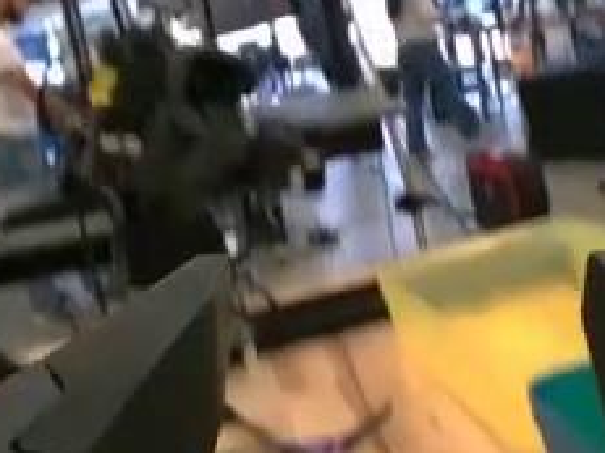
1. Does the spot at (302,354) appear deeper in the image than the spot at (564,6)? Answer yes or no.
No.
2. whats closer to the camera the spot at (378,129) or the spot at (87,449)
spot at (87,449)
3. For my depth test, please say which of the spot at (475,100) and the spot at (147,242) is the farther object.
spot at (475,100)
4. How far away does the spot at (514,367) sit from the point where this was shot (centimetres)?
49.9
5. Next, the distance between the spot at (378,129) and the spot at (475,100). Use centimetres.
390.9
